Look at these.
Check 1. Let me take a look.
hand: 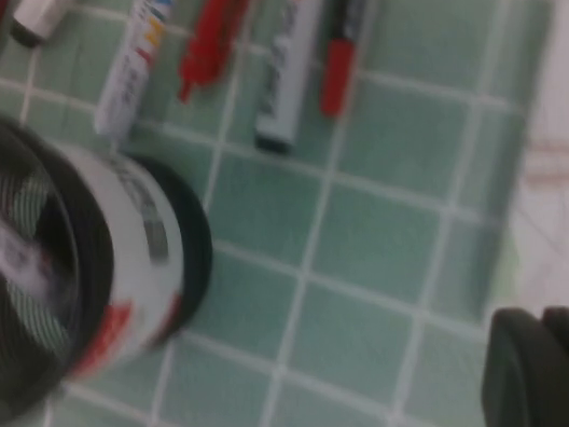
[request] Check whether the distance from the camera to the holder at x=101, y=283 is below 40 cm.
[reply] Yes.
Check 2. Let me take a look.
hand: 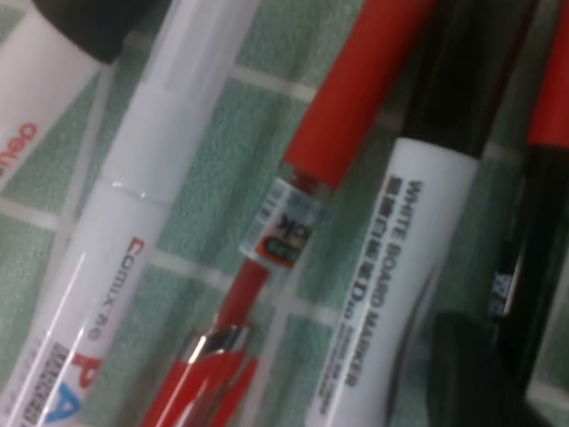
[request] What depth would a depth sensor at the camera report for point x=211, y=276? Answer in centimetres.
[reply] 14.0 cm.
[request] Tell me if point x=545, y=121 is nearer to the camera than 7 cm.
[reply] No.
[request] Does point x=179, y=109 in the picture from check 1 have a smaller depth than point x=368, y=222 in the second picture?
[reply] No.
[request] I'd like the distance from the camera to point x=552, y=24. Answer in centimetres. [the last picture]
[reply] 12.6 cm.
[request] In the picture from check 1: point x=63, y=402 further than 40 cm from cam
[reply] No.
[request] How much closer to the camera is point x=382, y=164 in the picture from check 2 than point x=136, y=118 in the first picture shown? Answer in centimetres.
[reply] 15.8 cm.
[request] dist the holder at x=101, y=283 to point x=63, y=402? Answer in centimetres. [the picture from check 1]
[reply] 13.7 cm.
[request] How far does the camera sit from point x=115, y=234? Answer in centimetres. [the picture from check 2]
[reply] 12.5 cm.
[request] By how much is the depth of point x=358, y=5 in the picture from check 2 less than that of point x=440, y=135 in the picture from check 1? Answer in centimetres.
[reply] 12.2 cm.
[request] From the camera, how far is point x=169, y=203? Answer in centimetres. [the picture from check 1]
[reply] 25.3 cm.
